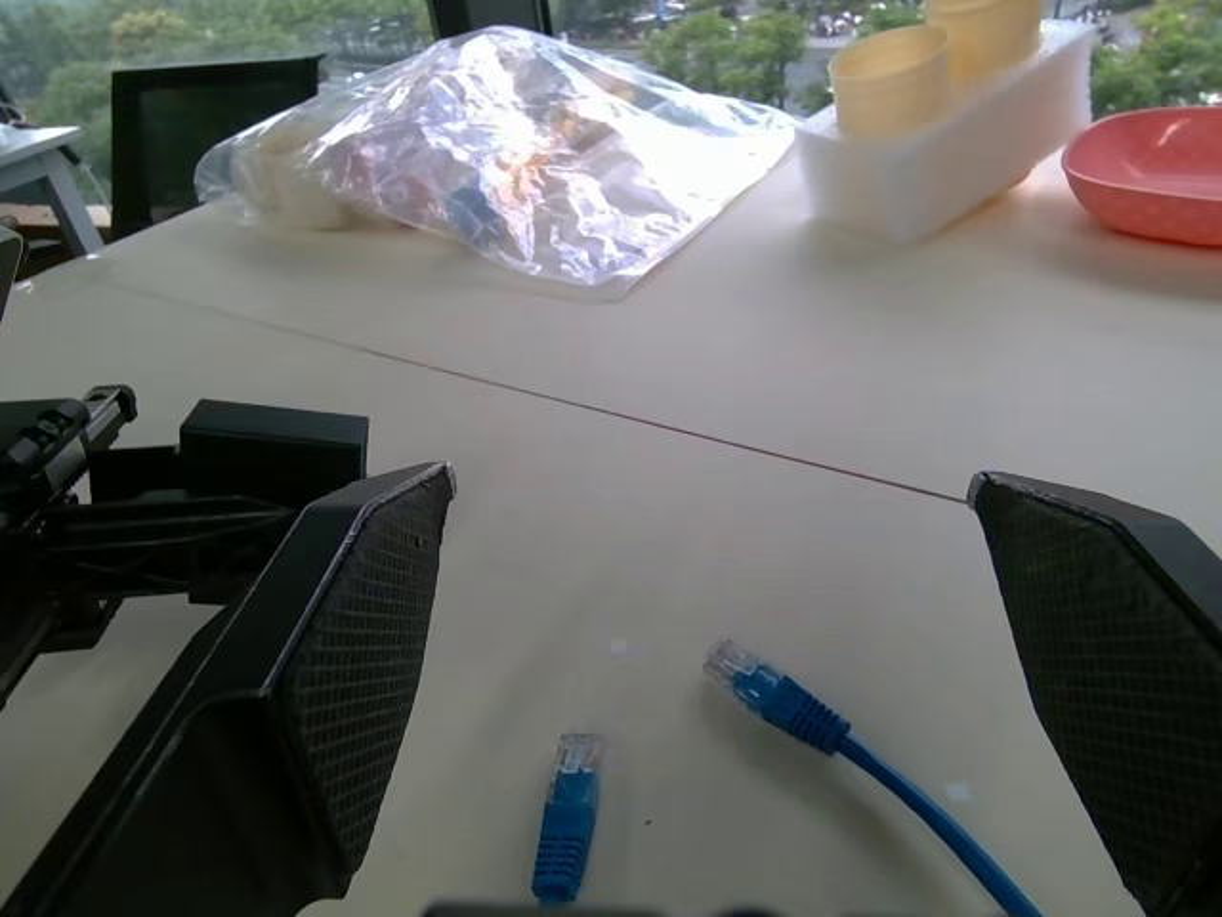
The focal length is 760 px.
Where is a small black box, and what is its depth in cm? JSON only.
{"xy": [287, 457], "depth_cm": 20.1}
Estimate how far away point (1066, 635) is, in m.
0.079
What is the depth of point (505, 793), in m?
0.189
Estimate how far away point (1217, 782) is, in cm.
5.9
